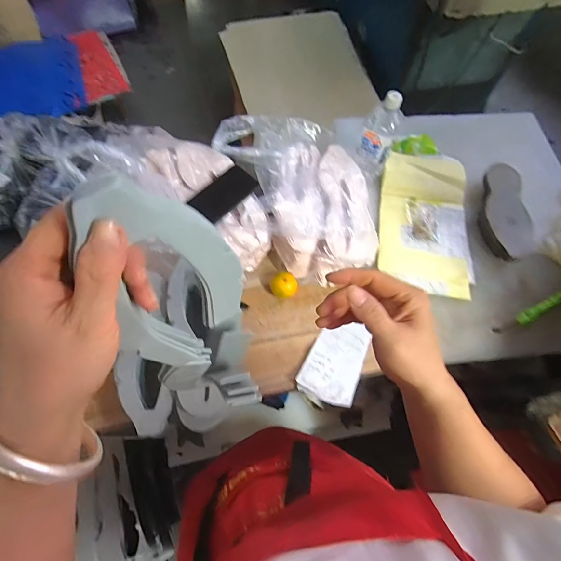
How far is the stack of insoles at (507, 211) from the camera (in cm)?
78.9
